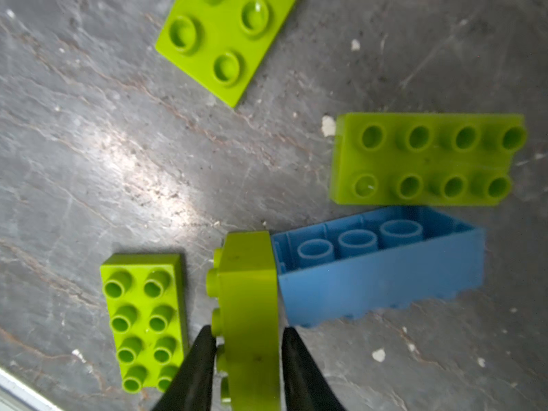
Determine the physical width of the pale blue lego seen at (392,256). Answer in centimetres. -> 3.8 cm
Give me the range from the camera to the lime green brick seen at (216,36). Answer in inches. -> 2.9 in
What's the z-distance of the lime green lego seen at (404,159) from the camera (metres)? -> 0.083 m
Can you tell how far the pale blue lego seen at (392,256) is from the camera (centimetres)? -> 7.2 cm
